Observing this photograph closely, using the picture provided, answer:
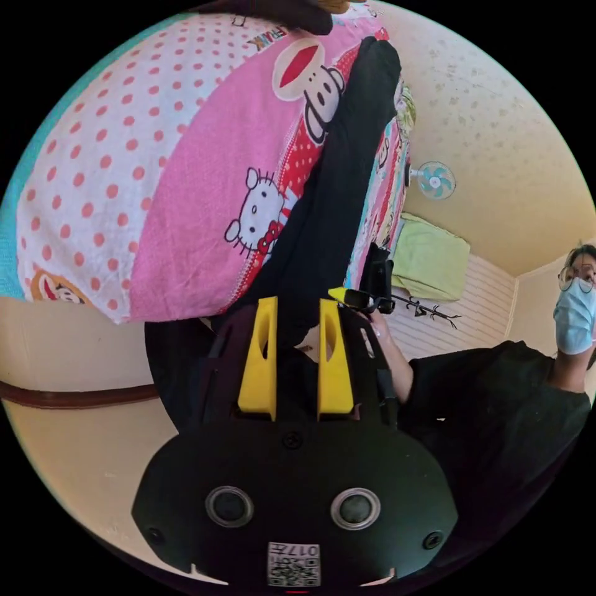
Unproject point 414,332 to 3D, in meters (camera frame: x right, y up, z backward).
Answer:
(1.524, -0.390, -2.069)

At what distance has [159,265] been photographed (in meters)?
0.098

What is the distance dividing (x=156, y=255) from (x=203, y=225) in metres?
0.042

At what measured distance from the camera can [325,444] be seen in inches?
1.73

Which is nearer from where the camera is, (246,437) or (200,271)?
(246,437)

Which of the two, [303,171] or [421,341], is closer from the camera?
[303,171]

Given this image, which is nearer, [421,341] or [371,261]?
[371,261]

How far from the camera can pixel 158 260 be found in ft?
0.311

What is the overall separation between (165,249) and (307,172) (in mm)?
189

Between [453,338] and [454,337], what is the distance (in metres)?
0.020

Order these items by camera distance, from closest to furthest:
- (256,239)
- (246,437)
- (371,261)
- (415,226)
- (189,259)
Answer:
(246,437) → (189,259) → (256,239) → (371,261) → (415,226)

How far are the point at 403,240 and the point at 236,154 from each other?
230.0cm

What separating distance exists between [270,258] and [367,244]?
54.0cm

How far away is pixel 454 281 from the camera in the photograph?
5.449 ft

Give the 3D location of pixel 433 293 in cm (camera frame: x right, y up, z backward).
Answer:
(164.9, 12.3, -182.4)

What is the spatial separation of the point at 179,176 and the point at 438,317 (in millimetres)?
2655

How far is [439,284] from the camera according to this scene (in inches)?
68.33

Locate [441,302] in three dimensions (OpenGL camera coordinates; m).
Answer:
(1.844, 0.023, -1.872)

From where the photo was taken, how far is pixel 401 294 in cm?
212.9

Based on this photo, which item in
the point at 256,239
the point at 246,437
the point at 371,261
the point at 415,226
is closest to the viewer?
the point at 246,437

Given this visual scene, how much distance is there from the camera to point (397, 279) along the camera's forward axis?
2.013 metres

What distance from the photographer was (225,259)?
0.476ft

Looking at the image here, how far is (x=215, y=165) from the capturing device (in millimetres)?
96
